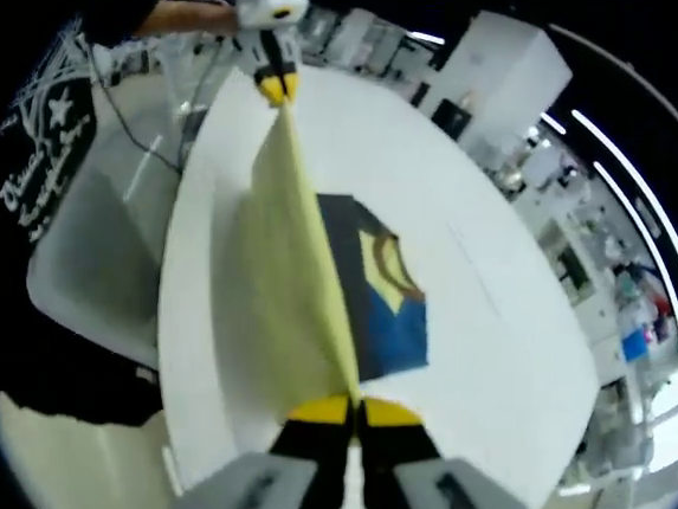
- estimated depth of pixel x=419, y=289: 38.6 cm
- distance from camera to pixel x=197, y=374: 20.9 cm
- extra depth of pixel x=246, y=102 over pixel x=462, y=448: 41.5 cm
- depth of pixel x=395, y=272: 39.1 cm
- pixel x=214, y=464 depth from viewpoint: 15.5 cm
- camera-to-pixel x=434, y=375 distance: 30.2 cm
